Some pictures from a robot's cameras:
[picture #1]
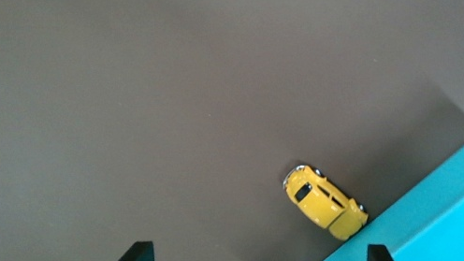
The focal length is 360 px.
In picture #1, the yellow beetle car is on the right.
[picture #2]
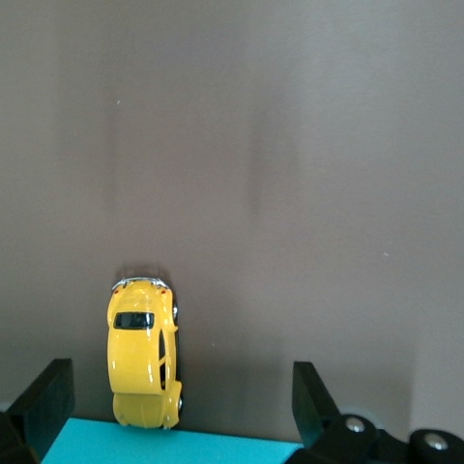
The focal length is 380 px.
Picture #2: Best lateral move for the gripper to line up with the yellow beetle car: left.
